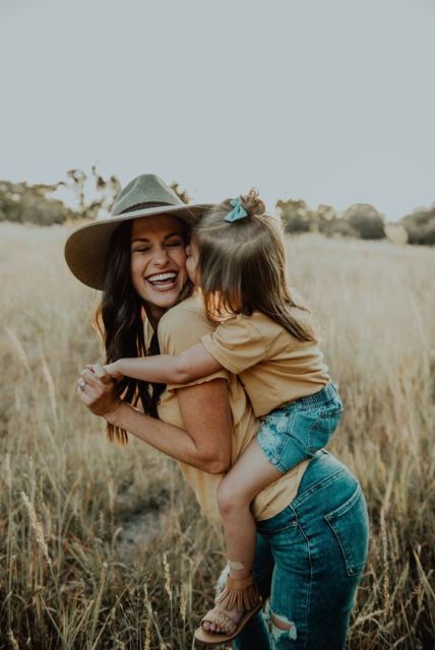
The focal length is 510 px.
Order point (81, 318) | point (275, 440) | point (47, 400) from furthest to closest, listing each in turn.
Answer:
point (81, 318) > point (47, 400) > point (275, 440)

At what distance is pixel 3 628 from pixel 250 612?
1.17 metres

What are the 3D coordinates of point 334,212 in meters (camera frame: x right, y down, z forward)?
(5.55, -5.31, 23.91)

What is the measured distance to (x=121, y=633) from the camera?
2016mm

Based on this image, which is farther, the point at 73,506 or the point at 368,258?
the point at 368,258

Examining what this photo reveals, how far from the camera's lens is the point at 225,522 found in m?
1.47

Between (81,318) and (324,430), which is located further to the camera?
(81,318)

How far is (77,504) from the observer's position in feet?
8.79

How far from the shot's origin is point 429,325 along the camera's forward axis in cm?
455

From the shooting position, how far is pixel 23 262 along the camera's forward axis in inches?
352

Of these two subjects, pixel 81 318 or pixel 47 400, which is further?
pixel 81 318

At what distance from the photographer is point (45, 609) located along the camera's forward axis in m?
2.06

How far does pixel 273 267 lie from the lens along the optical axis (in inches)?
60.8

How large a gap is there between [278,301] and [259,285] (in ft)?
0.25

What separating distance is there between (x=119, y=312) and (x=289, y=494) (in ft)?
2.86

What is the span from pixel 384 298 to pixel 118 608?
16.4ft

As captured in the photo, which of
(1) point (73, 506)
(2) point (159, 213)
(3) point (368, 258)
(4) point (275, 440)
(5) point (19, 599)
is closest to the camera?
(4) point (275, 440)

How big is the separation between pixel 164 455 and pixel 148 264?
1933 mm

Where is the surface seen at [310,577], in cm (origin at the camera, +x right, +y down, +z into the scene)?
(26, 70, 141)

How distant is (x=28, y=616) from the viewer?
2.12 metres

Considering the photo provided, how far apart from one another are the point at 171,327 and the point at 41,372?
3.57 metres

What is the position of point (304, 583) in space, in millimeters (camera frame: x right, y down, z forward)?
(243, 724, 1416)

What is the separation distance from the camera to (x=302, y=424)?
149 cm
